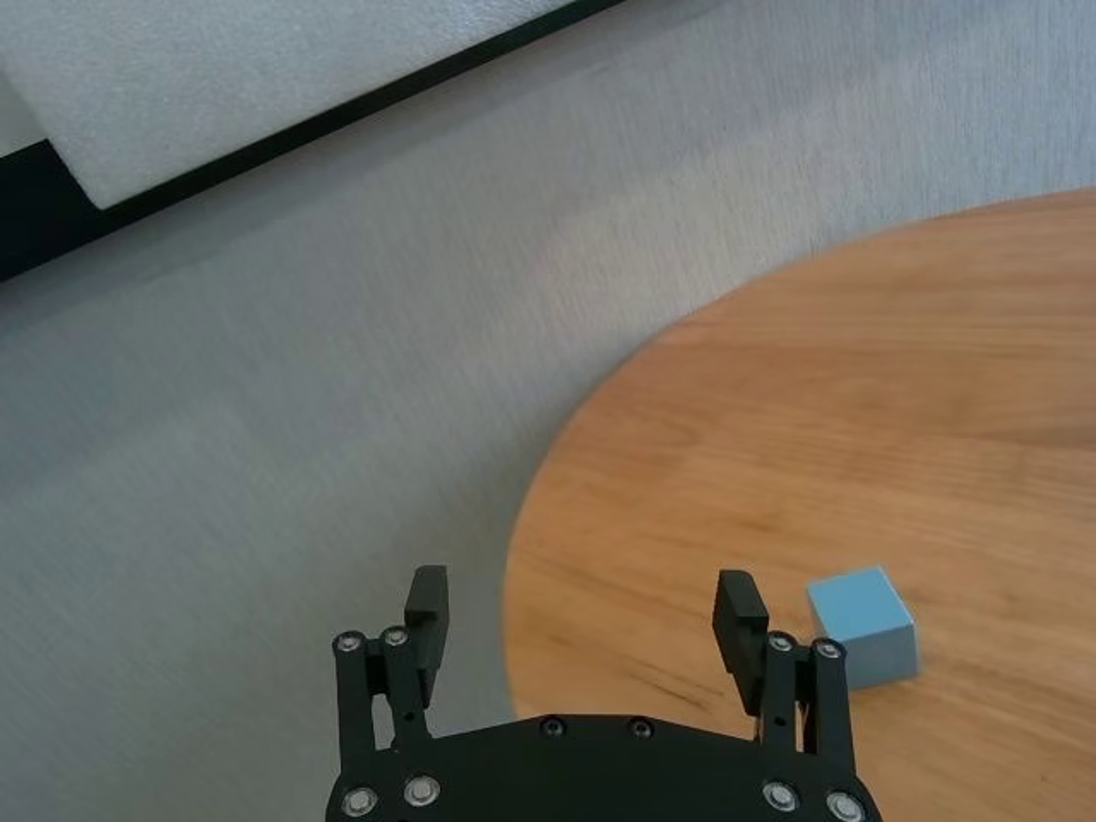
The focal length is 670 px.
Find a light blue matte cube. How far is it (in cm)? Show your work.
Pixel: (858, 608)
Opposite edges: (852, 574), (879, 684)
Span in the image = √((879 - 852)² + (684 - 574)²) = 113 px
Physical span ≈ 4.1 cm
Distance = focal length × physical span / span in the image = 670 × 4.1 / 113 = 24.3 cm
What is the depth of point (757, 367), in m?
0.466
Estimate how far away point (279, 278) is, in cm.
45.1
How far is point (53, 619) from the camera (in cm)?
48.3
